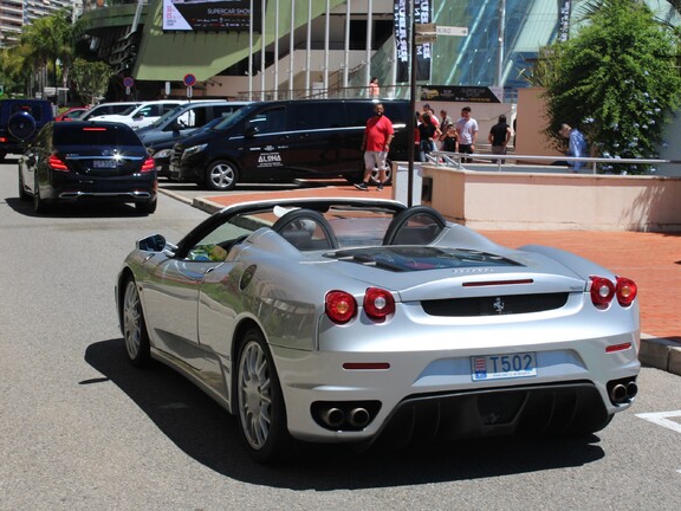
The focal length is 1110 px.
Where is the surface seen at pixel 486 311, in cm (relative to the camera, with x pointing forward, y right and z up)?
(525, 69, -27)

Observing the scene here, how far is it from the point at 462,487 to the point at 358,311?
39.2 inches

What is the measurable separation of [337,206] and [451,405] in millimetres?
1982

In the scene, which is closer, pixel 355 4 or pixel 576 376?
pixel 576 376

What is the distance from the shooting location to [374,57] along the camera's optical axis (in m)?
61.0

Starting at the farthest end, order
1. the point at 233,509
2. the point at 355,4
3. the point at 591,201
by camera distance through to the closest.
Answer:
1. the point at 355,4
2. the point at 591,201
3. the point at 233,509

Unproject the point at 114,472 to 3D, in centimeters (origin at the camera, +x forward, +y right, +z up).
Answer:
(547, -111, -106)

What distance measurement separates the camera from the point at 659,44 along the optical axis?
18.8 m

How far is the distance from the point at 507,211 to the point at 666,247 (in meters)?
2.58

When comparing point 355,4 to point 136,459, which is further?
point 355,4

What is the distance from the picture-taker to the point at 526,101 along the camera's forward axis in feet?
86.9

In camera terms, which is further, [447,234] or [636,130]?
[636,130]

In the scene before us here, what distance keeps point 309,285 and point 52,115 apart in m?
34.0

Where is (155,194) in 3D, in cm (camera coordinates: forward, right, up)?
(1965, -326, 107)

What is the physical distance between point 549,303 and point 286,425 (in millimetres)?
1400

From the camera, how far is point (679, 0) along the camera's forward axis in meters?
29.1

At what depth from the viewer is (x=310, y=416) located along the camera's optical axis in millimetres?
5088

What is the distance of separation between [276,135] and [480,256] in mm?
19423

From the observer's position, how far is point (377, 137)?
23008 millimetres

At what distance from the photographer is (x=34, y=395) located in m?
7.04

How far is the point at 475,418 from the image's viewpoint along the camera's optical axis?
5.21 metres

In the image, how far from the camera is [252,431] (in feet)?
18.4

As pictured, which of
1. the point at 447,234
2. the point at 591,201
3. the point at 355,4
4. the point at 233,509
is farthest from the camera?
the point at 355,4
